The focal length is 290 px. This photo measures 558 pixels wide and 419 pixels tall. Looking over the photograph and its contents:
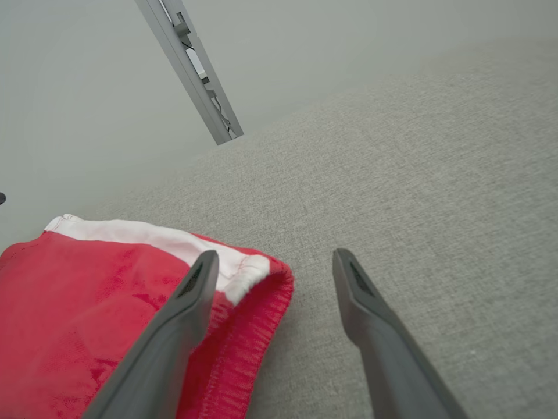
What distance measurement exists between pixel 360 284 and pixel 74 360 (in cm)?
16.2

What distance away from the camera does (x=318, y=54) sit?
0.588 metres

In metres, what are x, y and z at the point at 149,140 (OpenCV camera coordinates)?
(-0.283, -0.150, 0.629)

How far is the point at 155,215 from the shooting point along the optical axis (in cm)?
25.4

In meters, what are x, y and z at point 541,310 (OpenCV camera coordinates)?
(0.097, 0.037, 0.102)

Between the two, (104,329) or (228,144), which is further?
(228,144)

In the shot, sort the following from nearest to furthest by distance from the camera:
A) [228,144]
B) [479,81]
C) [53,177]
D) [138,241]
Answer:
[138,241] → [479,81] → [228,144] → [53,177]

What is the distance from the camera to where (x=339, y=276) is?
0.306 feet

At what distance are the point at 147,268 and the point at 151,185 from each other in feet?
0.567

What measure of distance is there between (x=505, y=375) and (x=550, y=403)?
0.013 metres

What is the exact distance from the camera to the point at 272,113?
0.645 meters

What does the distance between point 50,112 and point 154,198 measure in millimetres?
475

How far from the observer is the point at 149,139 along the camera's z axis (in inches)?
24.78

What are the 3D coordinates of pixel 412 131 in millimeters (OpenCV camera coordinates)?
(98, -56, 216)

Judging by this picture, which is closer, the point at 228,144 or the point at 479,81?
the point at 479,81

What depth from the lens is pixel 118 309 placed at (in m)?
0.163

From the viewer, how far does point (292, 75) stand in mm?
604

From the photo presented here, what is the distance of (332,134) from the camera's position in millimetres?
258

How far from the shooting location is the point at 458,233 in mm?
137

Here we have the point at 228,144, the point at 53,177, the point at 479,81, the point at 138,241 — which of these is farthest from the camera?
the point at 53,177

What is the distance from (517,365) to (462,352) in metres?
0.016

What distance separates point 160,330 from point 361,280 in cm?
5.9

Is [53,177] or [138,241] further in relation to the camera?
[53,177]
